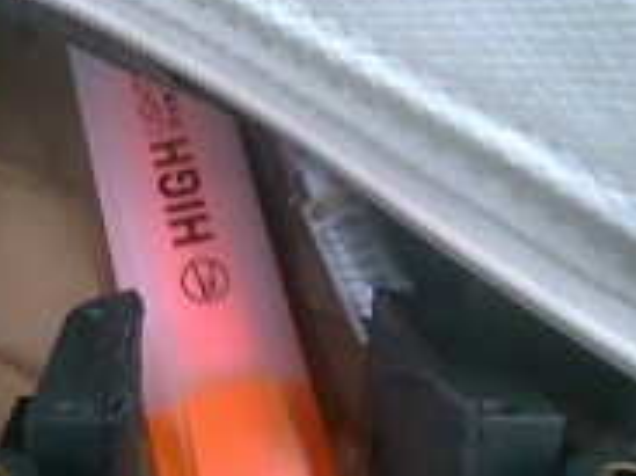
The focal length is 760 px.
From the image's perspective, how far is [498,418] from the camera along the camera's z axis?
0.071 metres

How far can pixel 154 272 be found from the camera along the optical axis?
94 mm

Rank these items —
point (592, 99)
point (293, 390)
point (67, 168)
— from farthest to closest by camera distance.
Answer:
point (67, 168)
point (293, 390)
point (592, 99)

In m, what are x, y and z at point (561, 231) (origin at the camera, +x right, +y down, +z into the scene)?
(0.021, 0.000, 0.073)

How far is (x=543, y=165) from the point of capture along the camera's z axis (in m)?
0.070

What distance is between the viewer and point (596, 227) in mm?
71

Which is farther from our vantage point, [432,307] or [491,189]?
[432,307]

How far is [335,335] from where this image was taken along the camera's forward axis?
11.3 cm

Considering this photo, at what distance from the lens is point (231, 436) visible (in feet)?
0.279

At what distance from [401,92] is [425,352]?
2.8cm

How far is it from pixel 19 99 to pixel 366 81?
0.089 metres

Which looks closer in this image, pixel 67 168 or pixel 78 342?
pixel 78 342

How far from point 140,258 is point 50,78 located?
0.205ft

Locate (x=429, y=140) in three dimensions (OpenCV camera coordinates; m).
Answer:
(0.010, -0.009, 0.073)

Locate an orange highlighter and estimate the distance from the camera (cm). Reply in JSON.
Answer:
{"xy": [220, 415], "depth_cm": 8.6}

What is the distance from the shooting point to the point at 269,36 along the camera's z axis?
0.073 m

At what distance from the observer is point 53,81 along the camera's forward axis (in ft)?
0.458

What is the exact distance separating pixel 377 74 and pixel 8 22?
0.100 m
